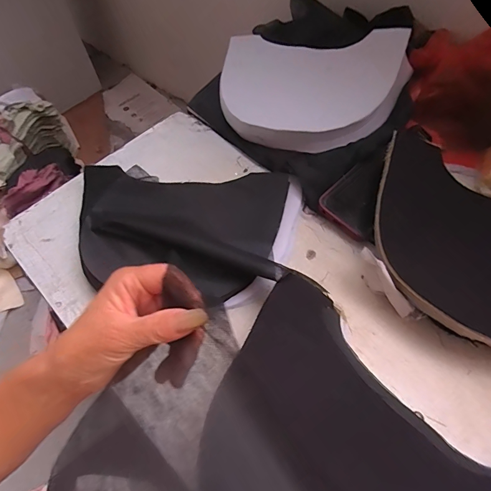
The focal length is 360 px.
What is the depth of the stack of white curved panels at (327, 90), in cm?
54.6
